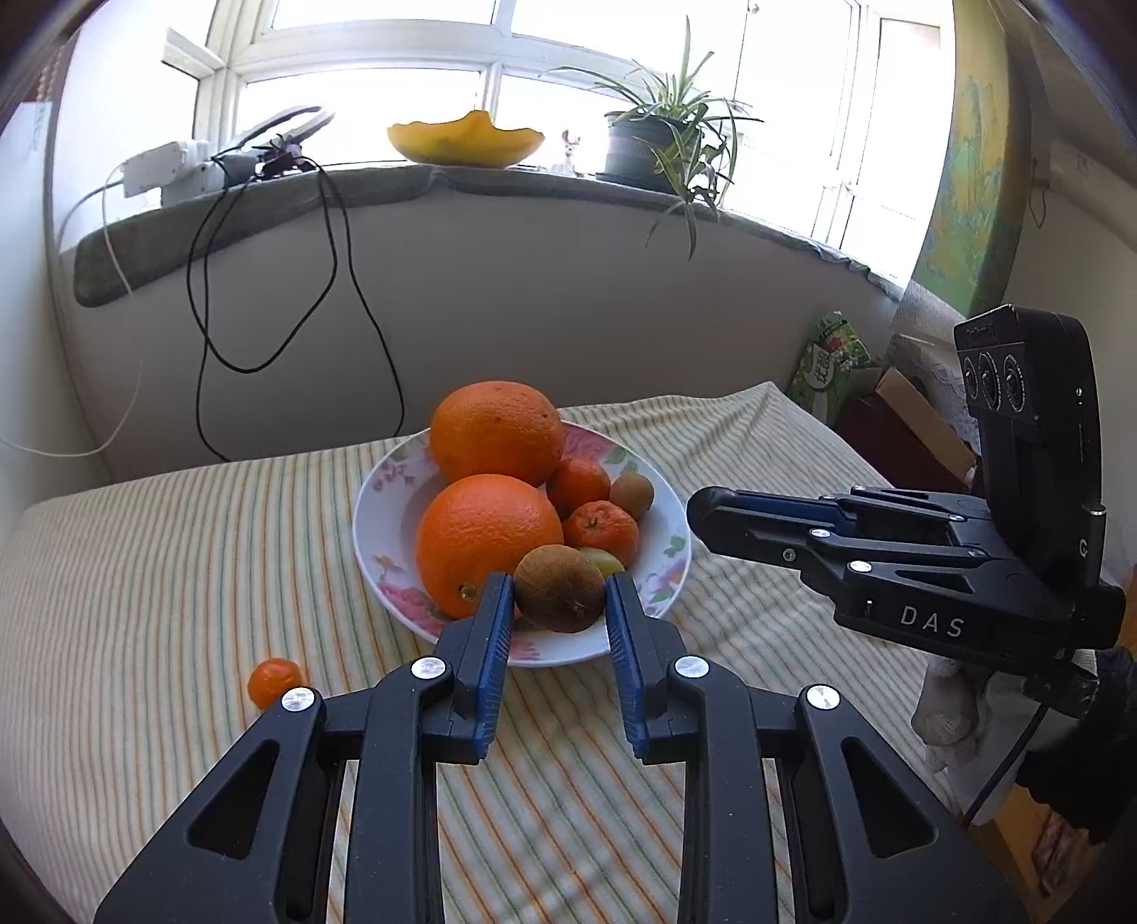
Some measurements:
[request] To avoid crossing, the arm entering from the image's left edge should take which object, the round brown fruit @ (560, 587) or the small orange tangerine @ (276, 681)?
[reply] the small orange tangerine
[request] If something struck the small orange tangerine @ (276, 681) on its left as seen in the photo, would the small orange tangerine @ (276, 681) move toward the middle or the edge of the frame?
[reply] the middle
